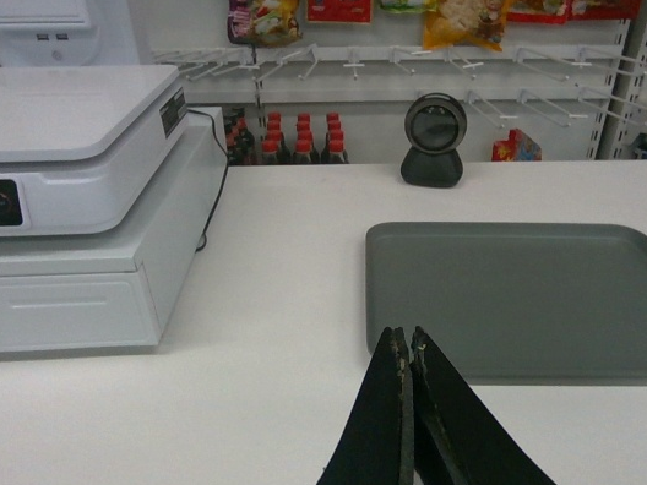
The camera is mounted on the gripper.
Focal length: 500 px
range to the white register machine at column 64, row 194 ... 38.5 cm
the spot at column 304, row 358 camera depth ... 44.9 cm
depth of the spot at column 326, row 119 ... 120.7 cm
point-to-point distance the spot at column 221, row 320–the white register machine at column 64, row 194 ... 18.5 cm
